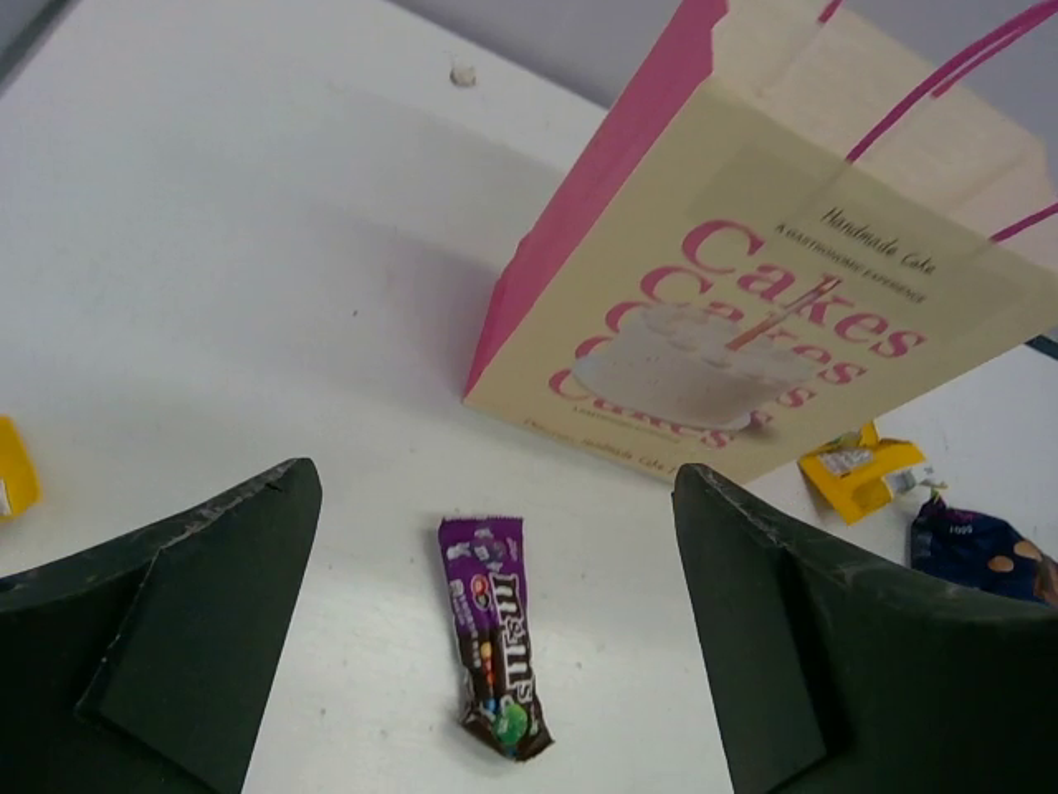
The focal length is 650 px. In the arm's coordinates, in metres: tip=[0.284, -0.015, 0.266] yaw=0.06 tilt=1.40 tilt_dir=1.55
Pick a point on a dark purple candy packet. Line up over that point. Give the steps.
Dark purple candy packet: pixel (483, 558)
Going straight down, the gripper lands at: (317, 635)
Error right in the image ≈ 0.086 m
Error up in the image ≈ 0.047 m
Image right, in the arm's axes = (cos(yaw), sin(yaw)) = (cos(0.06), sin(0.06)) = (0.998, 0.060)
Image up, in the arm's axes = (-sin(yaw), cos(yaw)) = (-0.060, 0.998)
Move = error right · image right + error up · image up = 0.086 · (0.998, 0.060) + 0.047 · (-0.060, 0.998) = (0.083, 0.052) m
Target = tip + move = (0.284, -0.015) + (0.083, 0.052) = (0.367, 0.037) m
Distance to move = √(0.083² + 0.052²) = 0.098 m
Lined up before the move (within 0.02 m)? 0.098 ≥ 0.02, so no
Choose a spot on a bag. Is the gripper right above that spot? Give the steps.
Bag: pixel (769, 257)
Going straight down, the gripper lands at: (317, 635)
Error right in the image ≈ 0.132 m
Error up in the image ≈ 0.129 m
Image right, in the arm's axes = (cos(yaw), sin(yaw)) = (cos(0.06), sin(0.06)) = (0.998, 0.060)
Image up, in the arm's axes = (-sin(yaw), cos(yaw)) = (-0.060, 0.998)
Move = error right · image right + error up · image up = 0.132 · (0.998, 0.060) + 0.129 · (-0.060, 0.998) = (0.124, 0.137) m
Target = tip + move = (0.284, -0.015) + (0.124, 0.137) = (0.408, 0.122) m
Distance to move = √(0.124² + 0.137²) = 0.185 m
Lined up (within 0.02 m)? 0.185 ≥ 0.02, so no
